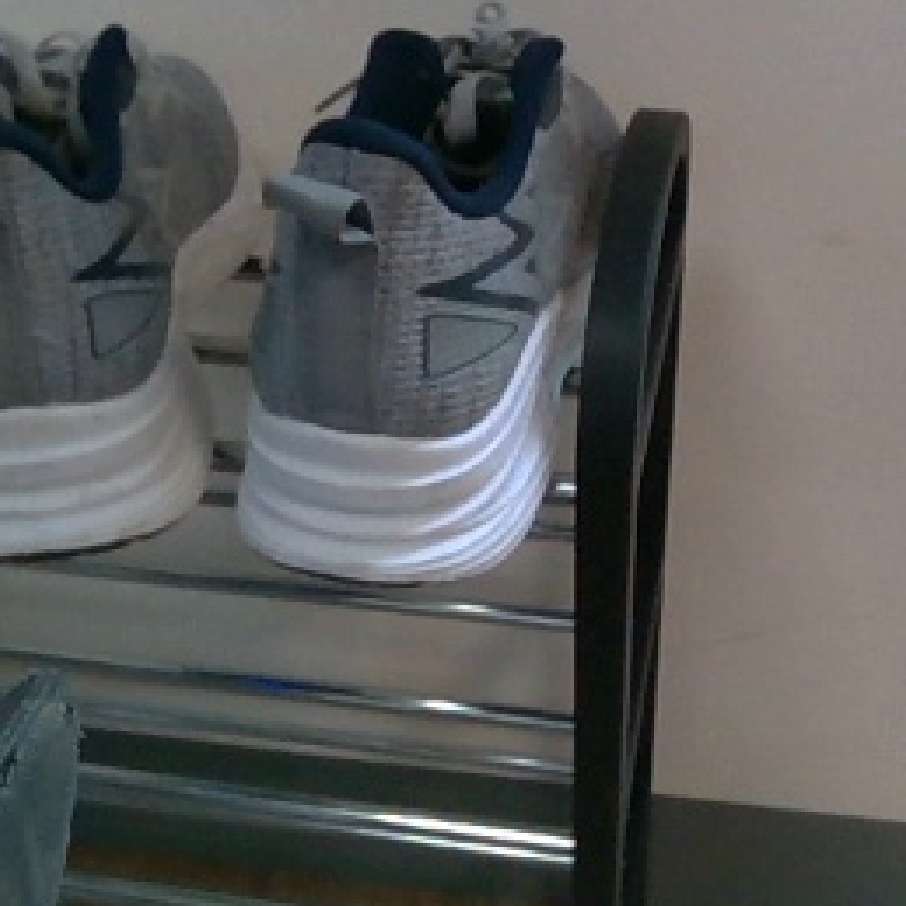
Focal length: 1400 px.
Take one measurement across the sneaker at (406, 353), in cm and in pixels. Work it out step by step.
Physical span ≈ 15.2 cm
Endpoints: (365, 577), (464, 41)
Span in the image = √((464 - 365)² + (577 - 41)²) = 545 px
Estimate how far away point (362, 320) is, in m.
0.35
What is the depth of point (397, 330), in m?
0.35
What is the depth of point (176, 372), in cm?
39.6
